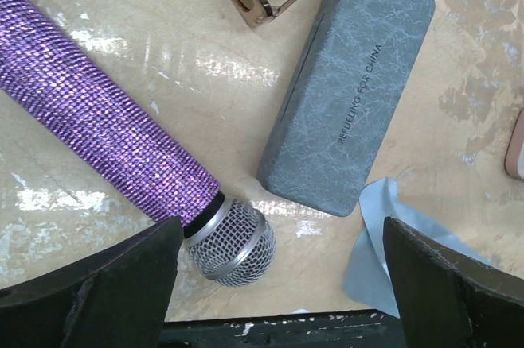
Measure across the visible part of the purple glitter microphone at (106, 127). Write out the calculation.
True size: about 3.8 cm
Endpoints: (80, 157), (132, 100)
Size in the image = sqrt((132 - 80)^2 + (157 - 100)^2) = 77 px
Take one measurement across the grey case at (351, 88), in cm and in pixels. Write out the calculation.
True size: about 6.9 cm
Endpoints: (297, 67), (395, 106)
Size in the image = sqrt((395 - 297)^2 + (106 - 67)^2) = 105 px
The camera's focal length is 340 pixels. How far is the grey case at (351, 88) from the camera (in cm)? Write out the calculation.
Distance = focal length * true size / size in the image = 340 * 6.9 / 105 = 22.3 cm
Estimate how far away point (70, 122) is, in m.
0.161
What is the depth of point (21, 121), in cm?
18.3
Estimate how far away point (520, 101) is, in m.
0.316
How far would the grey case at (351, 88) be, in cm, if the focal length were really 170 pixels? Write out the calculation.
Distance = focal length * true size / size in the image = 170 * 6.9 / 105 = 11.2 cm
